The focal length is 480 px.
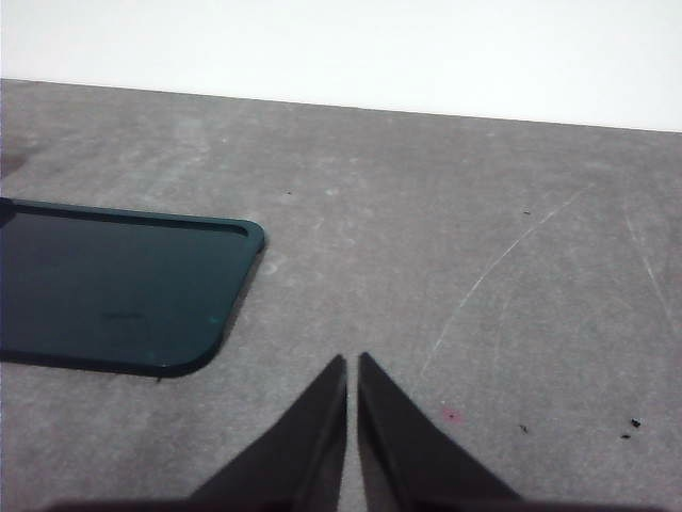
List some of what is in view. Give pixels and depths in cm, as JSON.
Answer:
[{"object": "black tray", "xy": [107, 288], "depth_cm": 31.8}]

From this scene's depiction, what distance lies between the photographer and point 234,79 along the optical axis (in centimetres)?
66.9

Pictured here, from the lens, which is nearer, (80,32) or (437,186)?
(437,186)

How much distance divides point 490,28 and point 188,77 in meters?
0.410

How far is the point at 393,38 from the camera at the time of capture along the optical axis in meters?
0.627

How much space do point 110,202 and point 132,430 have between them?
0.819 ft

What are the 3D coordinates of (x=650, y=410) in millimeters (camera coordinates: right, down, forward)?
(164, 85, 263)

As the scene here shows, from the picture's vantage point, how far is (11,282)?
318mm

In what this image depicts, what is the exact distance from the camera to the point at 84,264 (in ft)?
1.115

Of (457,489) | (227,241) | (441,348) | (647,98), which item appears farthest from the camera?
(647,98)

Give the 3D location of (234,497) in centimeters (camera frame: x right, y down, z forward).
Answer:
(-1.6, 3.3, 6.6)

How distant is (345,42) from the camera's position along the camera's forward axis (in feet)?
2.075

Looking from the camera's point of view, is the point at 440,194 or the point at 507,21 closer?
the point at 440,194

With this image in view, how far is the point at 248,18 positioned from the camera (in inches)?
24.66

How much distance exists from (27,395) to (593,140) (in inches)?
25.74

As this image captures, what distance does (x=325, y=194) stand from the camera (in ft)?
1.501

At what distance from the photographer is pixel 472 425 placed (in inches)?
9.78

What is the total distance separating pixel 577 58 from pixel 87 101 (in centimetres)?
64.1
